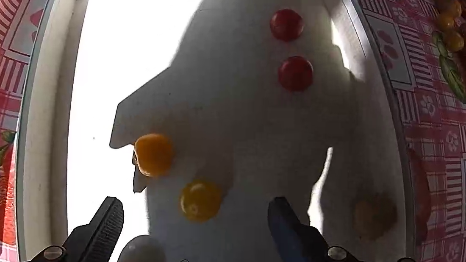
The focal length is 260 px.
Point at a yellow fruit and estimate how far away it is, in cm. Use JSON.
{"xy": [200, 200], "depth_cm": 12.4}
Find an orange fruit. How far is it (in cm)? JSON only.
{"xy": [153, 154], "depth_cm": 13.0}
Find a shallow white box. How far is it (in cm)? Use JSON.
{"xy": [53, 80], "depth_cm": 15.4}
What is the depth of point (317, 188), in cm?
13.7
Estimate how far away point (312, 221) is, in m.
0.132
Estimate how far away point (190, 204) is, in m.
0.125
